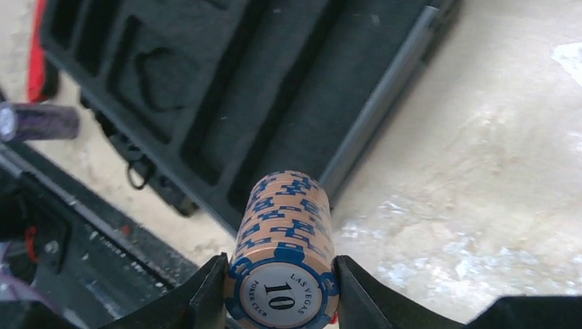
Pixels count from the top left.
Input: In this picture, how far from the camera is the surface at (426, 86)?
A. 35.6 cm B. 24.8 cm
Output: B. 24.8 cm
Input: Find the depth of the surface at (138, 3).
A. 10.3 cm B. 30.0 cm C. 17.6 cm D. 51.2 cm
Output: B. 30.0 cm
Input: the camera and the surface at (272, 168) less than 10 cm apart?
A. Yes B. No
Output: B. No
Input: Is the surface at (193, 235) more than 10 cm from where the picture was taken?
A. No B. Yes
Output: B. Yes
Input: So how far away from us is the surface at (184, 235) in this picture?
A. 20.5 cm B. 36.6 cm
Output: B. 36.6 cm
